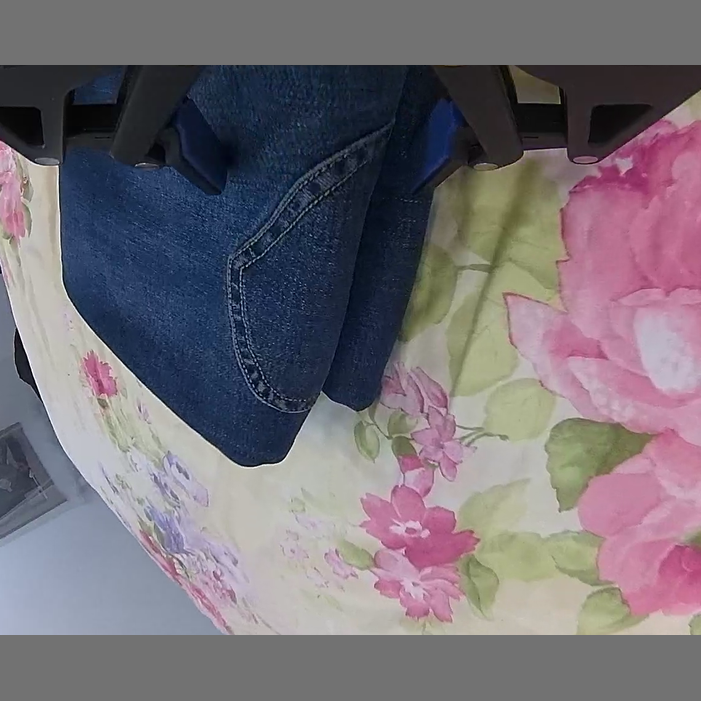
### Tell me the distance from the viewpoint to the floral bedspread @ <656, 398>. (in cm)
13.7 cm.

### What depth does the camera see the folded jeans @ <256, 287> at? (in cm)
16.8 cm.

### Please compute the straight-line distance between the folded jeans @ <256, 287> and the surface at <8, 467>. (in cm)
285.9 cm.

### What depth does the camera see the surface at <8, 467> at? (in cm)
209.9 cm.

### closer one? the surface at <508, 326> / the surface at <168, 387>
The surface at <508, 326>.

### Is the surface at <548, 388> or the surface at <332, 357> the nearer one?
The surface at <548, 388>.

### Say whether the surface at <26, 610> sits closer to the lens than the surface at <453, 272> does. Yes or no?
No.

